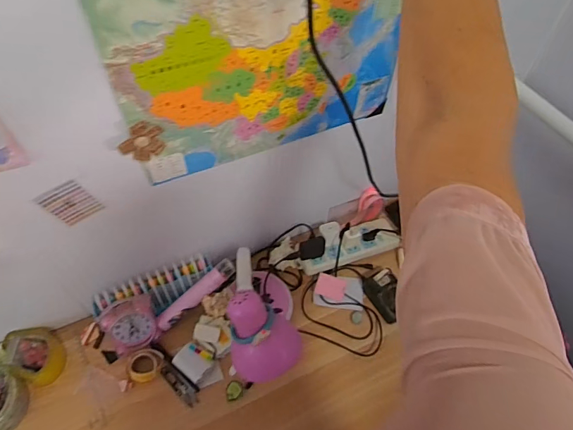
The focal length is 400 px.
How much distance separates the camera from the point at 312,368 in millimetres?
759

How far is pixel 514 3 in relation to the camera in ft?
2.840

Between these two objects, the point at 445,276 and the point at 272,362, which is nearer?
the point at 445,276

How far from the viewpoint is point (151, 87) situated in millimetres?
483

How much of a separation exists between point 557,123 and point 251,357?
28.96 inches

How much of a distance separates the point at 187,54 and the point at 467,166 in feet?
1.168

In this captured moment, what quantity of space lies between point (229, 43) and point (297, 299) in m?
0.541

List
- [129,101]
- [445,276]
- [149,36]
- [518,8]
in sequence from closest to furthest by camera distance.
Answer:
[445,276] < [149,36] < [129,101] < [518,8]

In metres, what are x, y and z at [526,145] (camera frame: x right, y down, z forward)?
(0.523, -0.151, 0.873)

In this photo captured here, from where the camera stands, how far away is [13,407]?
26.91 inches

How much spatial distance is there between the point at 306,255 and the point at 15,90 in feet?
1.927

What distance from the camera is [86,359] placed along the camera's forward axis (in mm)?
765

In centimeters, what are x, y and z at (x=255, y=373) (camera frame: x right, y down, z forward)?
(-4.8, 24.1, 60.8)

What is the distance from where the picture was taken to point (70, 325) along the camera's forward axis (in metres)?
0.829

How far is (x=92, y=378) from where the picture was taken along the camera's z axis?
746 millimetres

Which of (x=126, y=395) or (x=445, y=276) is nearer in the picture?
(x=445, y=276)

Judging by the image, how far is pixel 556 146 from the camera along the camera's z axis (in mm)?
807

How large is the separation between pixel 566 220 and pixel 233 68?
75.5 centimetres

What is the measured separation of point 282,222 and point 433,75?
62.9 centimetres

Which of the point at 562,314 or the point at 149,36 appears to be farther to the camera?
the point at 562,314

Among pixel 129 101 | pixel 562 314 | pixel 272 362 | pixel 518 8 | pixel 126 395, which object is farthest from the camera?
pixel 562 314

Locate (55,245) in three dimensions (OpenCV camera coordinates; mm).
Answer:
(-384, 51, 662)

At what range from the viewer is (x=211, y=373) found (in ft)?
2.512
